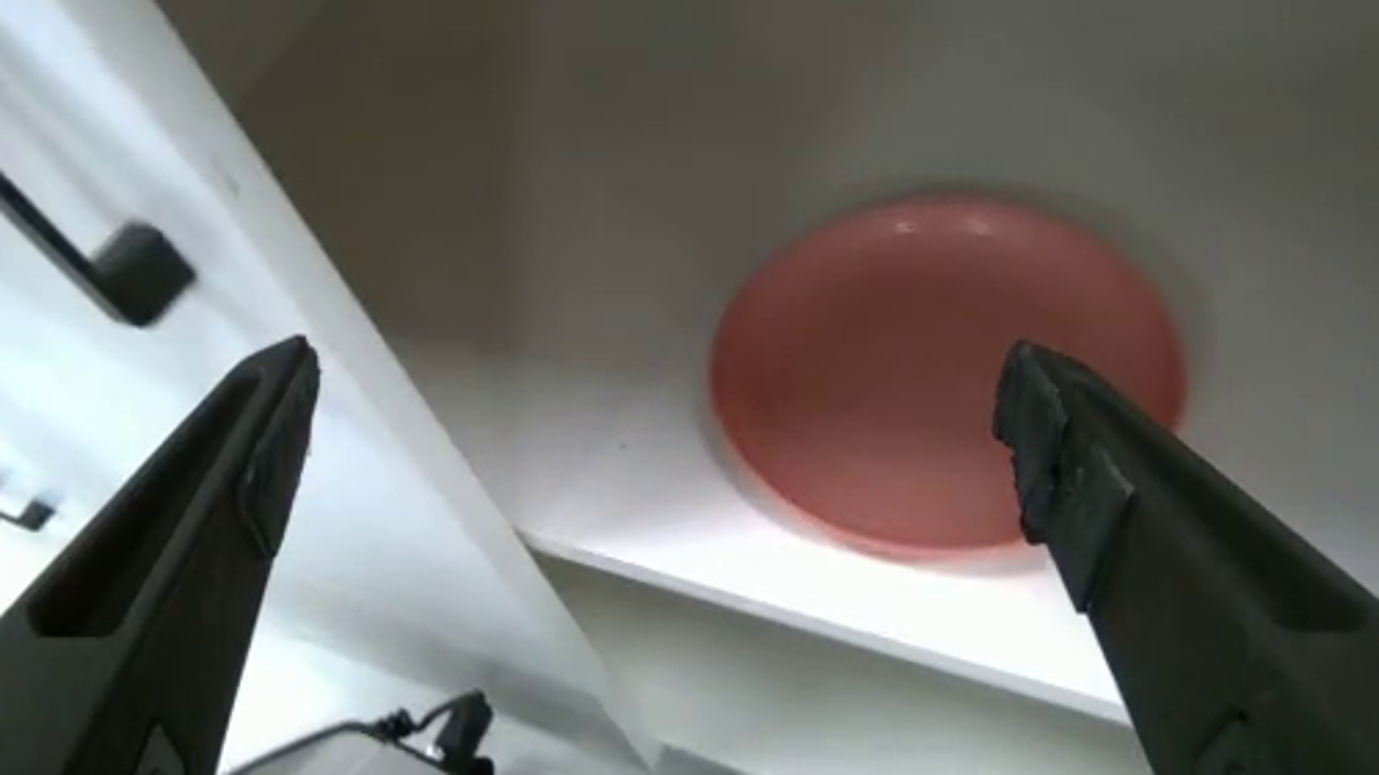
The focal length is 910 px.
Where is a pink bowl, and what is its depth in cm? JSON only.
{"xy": [875, 321], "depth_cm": 34.6}
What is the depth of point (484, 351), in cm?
41.8
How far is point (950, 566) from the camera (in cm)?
30.2
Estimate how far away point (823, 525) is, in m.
0.32
